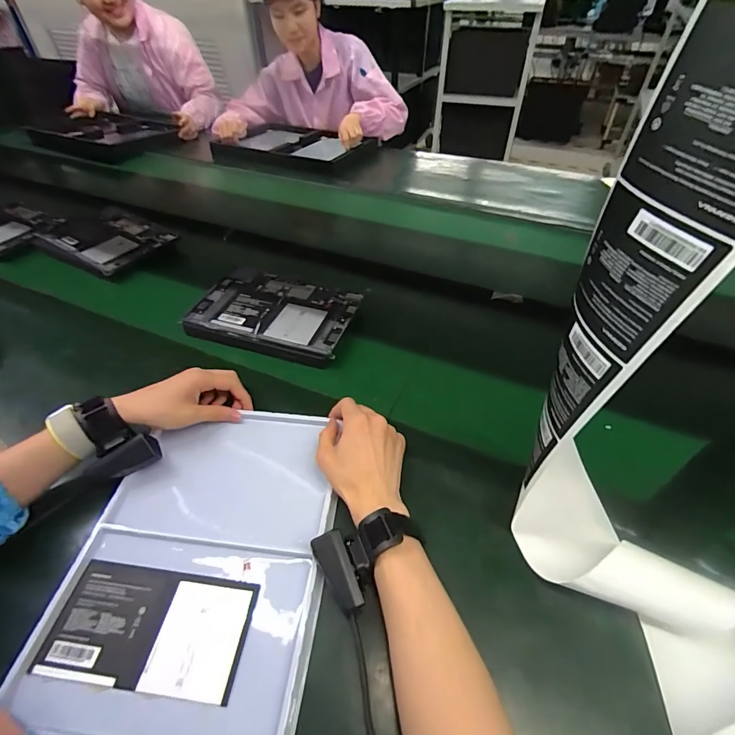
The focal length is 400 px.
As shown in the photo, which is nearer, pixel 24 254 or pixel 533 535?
pixel 533 535

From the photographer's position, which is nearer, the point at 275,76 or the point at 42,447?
the point at 42,447

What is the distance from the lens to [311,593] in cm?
37.4

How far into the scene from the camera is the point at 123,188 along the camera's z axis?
124.1 centimetres

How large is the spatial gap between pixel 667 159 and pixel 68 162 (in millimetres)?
1631

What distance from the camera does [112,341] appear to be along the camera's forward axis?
64.9 cm

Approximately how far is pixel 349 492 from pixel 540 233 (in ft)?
2.503

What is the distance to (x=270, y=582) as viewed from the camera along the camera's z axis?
1.250ft

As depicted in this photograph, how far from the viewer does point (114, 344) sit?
64.4cm

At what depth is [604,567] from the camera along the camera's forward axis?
0.349m

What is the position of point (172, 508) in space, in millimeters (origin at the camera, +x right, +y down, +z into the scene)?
(-222, 160, 458)

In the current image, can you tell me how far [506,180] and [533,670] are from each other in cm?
112.4

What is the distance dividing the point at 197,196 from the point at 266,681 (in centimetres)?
116.6

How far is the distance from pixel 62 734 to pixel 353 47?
160.7 cm

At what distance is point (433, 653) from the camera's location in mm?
310

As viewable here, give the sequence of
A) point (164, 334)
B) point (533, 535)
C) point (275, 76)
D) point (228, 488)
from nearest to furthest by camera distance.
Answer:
1. point (533, 535)
2. point (228, 488)
3. point (164, 334)
4. point (275, 76)

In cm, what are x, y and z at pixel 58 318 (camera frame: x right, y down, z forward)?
(-53.2, -8.5, 69.5)

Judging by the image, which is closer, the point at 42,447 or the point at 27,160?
the point at 42,447

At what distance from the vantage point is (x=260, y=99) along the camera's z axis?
4.790 ft

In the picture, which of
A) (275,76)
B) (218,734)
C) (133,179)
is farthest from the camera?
(275,76)

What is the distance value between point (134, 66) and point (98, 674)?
2.018 metres

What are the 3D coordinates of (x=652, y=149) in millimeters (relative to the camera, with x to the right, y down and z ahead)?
(153, -117, 217)

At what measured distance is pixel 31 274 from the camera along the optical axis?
2.625 feet
